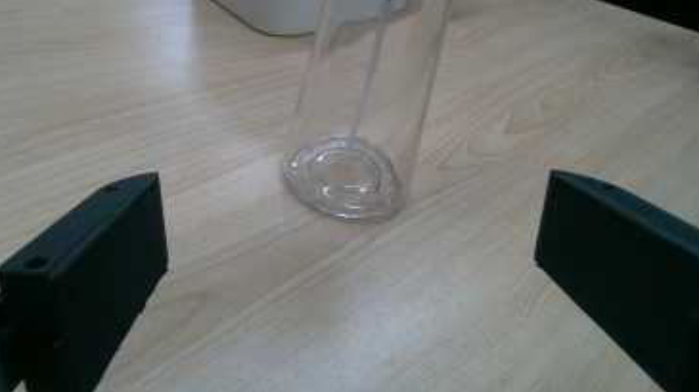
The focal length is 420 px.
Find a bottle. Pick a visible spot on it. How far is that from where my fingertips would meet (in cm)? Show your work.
Where the fingertips would meet: pixel (342, 192), depth ≈ 11.4 cm
Bottle: pixel (355, 132), depth ≈ 16.9 cm
Ahead = object depth − fingertip depth = 16.9 − 11.4 = 5.5 cm
Right of the fingertips ≈ 1.0 cm
Down from the fingertips ≈ -2.0 cm
Distance = √(ahead² + right² + down²) = √(5.5² + 1.0² + (-2.0)²) = 5.9 cm
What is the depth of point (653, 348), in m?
0.069
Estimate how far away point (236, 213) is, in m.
0.184
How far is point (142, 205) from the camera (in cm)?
8.4
